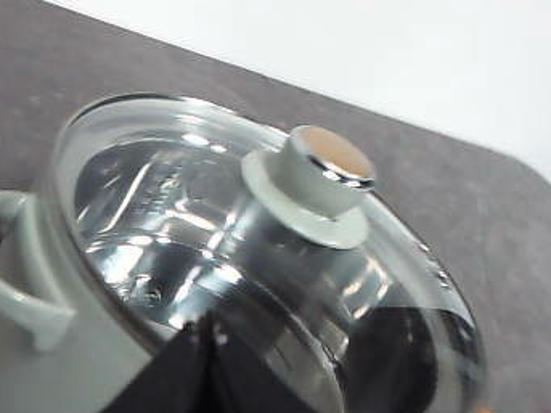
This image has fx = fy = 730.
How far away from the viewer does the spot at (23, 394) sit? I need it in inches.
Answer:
The depth of the spot at (23, 394) is 11.6 in.
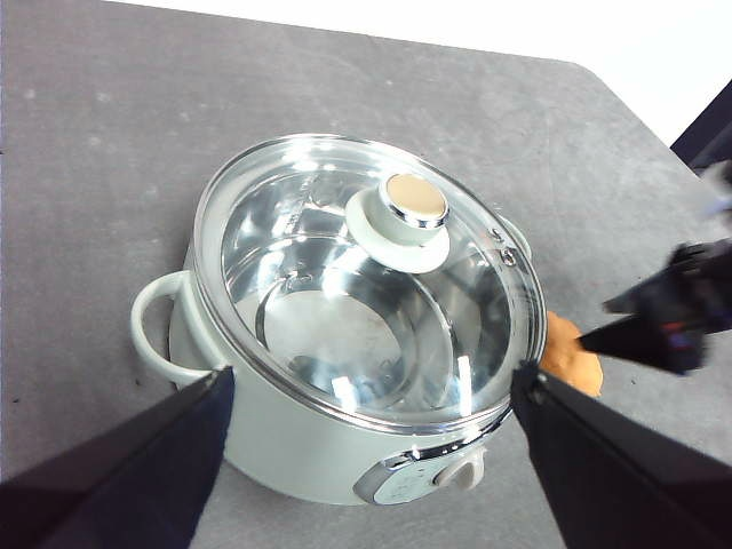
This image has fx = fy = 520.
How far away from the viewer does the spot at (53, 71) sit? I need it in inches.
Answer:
The depth of the spot at (53, 71) is 21.0 in.
